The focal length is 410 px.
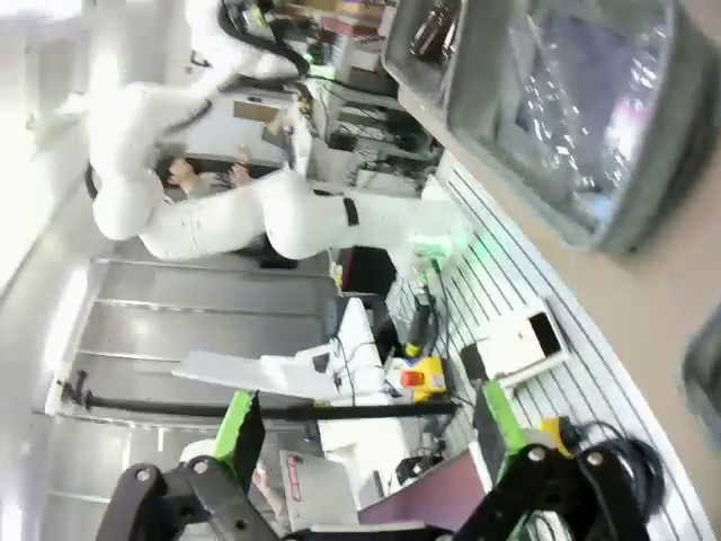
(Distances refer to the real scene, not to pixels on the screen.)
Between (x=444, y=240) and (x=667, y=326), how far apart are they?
0.585m

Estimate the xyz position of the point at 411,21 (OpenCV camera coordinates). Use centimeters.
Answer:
(9.9, -48.8, 66.8)

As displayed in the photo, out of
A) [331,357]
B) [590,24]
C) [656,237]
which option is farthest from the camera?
[331,357]

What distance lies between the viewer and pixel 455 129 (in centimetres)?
47.2

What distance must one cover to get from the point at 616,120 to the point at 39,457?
366.1 centimetres

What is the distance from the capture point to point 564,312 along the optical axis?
0.553m

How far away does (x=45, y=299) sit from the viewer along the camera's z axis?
2.431m

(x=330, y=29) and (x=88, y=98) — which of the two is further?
(x=88, y=98)

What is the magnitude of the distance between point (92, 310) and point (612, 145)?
4.152 meters

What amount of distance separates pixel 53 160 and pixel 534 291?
9.863 feet

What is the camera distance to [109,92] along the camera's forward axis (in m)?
2.903

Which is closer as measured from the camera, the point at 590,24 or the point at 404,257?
the point at 590,24

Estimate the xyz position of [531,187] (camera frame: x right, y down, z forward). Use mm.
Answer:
(165, -87, 362)

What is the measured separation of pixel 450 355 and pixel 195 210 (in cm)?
58.5

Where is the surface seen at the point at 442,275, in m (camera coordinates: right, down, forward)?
(0.177, -0.004, 0.868)

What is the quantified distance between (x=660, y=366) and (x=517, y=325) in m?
0.316

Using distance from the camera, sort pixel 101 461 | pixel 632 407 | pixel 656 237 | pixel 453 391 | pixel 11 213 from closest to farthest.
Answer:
pixel 656 237 < pixel 632 407 < pixel 453 391 < pixel 11 213 < pixel 101 461

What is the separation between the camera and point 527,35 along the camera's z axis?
1.327 ft

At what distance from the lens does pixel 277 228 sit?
30.56 inches

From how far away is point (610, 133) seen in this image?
10.23 inches

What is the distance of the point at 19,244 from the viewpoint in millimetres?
1898

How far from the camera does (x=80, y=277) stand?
10.047 ft
